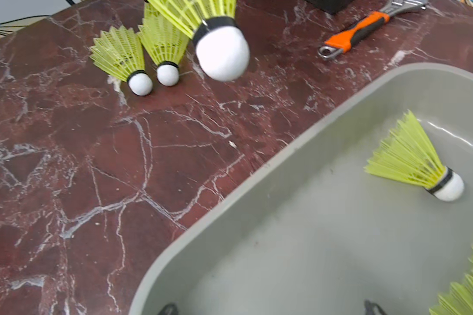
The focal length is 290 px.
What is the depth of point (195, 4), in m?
0.146
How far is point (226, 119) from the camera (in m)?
0.346
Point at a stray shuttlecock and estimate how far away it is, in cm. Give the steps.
Location: (404, 159)
Endpoints: (385, 138), (458, 197)
Span in the image = sqrt((458 - 385)^2 + (197 - 138)^2) = 94 px
Physical span: about 8.0 cm
Depth = focal length * physical span / span in the image = 290 * 8.0 / 94 = 24.7 cm
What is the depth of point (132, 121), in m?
0.356
